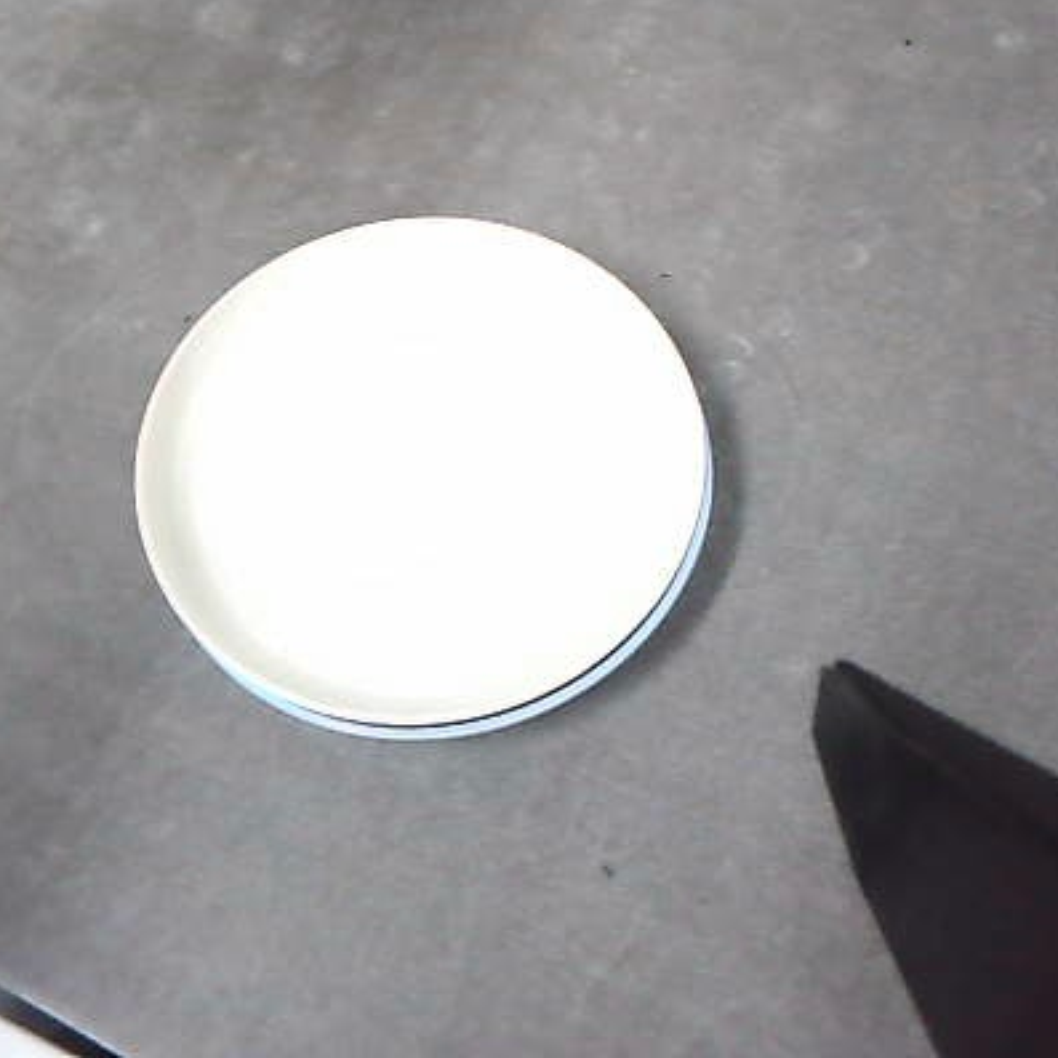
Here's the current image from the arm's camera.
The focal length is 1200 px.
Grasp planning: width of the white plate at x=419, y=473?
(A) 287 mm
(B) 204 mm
B
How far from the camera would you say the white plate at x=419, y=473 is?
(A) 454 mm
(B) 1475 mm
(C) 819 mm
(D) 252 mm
A
